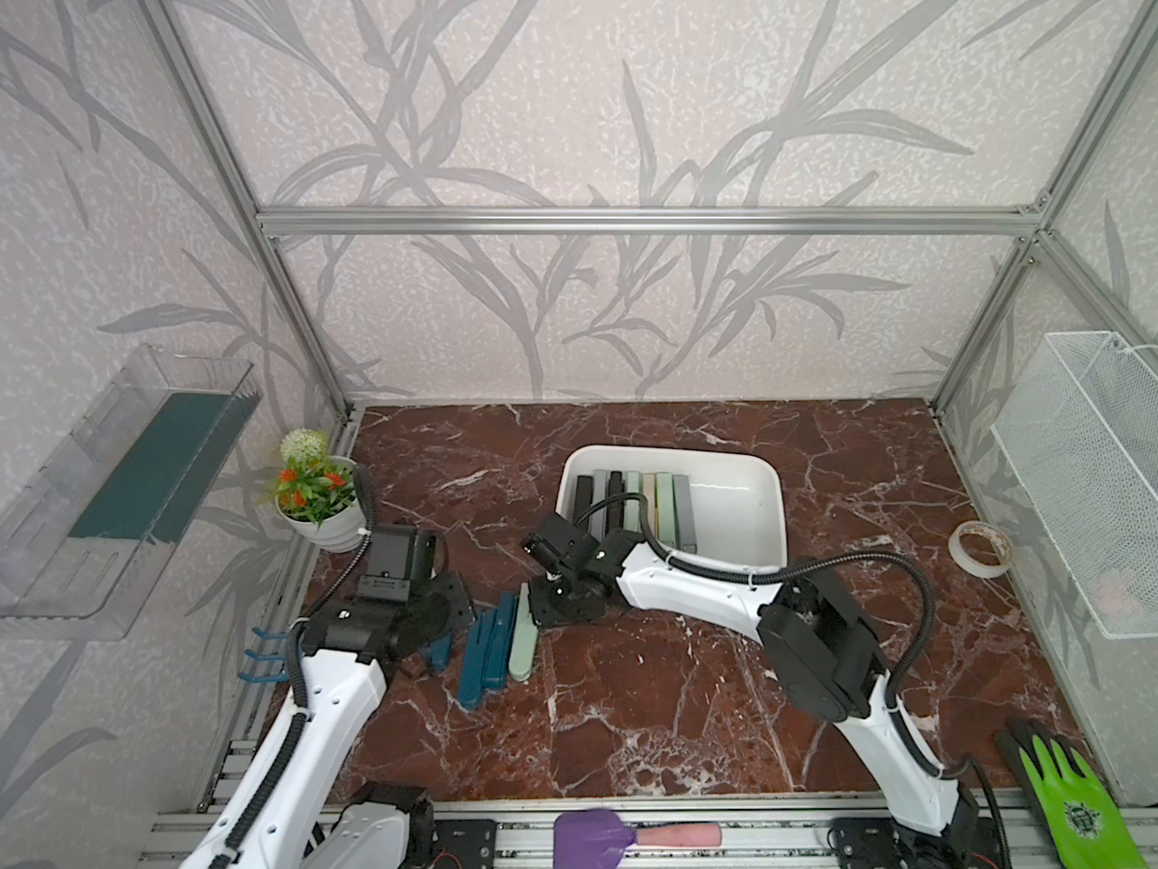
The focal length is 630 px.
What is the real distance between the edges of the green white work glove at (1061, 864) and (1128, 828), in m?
0.101
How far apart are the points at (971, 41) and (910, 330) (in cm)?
46.4
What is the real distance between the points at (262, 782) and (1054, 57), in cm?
116.2
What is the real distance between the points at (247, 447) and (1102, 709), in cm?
130.4
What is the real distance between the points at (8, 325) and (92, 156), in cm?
22.7
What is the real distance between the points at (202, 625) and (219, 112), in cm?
69.7
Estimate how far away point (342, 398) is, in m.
1.244
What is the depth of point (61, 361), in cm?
64.9
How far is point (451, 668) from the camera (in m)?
0.902
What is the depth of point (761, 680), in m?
0.888
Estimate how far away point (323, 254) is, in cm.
101.8
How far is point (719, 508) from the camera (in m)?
1.048
